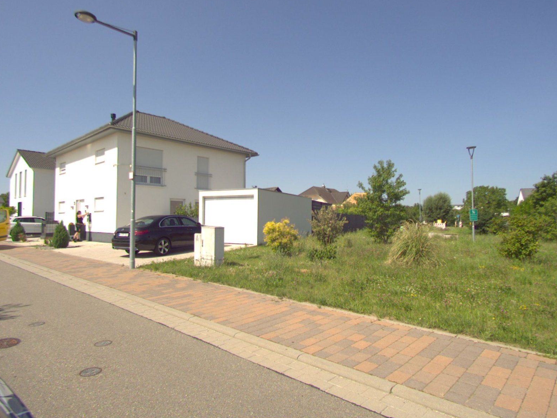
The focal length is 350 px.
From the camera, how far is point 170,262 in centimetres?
1008

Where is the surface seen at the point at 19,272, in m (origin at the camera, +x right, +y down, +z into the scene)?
(-7.10, 1.71, 9.63)

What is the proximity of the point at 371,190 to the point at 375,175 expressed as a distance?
42.5 inches

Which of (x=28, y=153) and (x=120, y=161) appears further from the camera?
(x=28, y=153)

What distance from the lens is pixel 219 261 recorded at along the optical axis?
9.18 meters

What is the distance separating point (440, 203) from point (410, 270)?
7674 cm

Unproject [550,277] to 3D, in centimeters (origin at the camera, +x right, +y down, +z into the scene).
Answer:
(605, 148, 795)

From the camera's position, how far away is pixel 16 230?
2288cm

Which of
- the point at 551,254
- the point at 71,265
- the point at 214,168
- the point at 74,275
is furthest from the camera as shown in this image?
the point at 214,168

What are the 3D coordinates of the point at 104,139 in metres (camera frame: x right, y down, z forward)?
(-9.60, -3.72, 19.37)

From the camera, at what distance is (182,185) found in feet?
68.9

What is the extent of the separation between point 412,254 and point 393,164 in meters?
10.3

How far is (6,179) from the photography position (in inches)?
1384

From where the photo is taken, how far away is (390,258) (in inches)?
458

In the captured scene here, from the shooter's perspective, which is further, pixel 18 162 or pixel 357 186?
pixel 18 162

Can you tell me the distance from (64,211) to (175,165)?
9239mm

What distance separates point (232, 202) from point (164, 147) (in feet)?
21.3

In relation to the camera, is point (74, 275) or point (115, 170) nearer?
point (74, 275)

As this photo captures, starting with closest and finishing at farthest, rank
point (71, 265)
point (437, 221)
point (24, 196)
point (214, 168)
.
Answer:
point (71, 265) → point (214, 168) → point (24, 196) → point (437, 221)

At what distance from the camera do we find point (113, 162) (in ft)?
60.6

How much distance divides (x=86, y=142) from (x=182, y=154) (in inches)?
215

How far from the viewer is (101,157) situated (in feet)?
64.9

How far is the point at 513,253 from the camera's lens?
11105 millimetres
